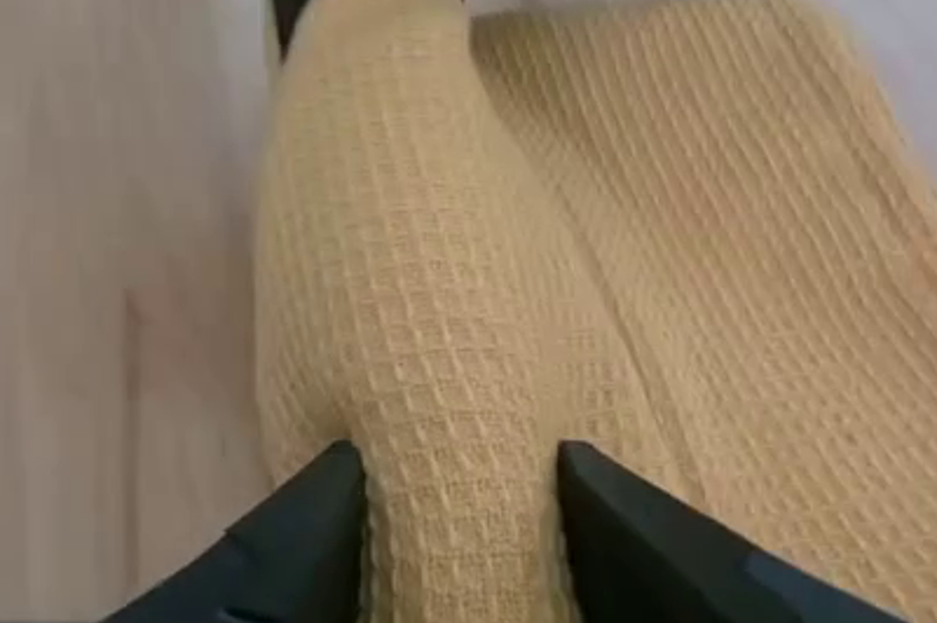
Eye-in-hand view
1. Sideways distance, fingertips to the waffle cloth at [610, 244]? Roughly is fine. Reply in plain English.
It's 36 mm right.
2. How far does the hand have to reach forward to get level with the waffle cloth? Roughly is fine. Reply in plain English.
63 mm ahead.
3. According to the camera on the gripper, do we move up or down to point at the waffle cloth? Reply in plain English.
Needs to go up.
